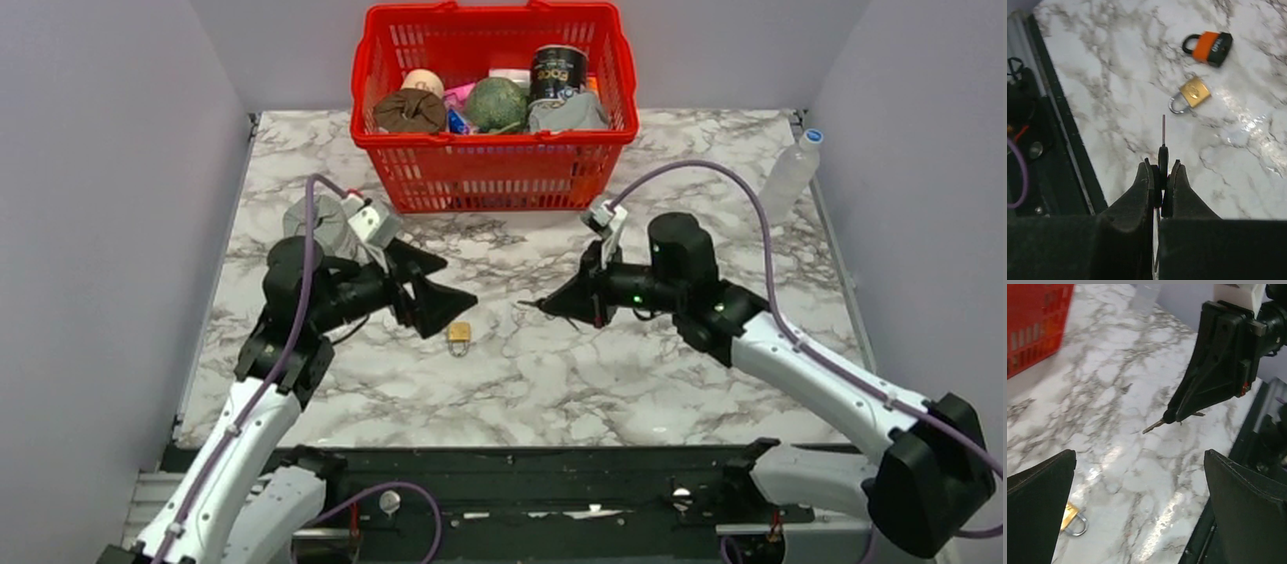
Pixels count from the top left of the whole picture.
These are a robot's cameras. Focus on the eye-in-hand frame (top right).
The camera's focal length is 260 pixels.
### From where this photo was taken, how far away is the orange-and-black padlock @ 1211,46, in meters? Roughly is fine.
About 0.34 m.

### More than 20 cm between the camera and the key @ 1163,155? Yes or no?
No.

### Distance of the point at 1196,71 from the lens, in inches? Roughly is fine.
About 14 in.

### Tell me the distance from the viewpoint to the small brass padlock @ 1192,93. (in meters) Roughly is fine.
About 0.34 m.

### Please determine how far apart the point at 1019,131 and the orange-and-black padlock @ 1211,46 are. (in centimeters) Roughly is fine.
About 37 cm.

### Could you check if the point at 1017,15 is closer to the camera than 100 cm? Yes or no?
Yes.

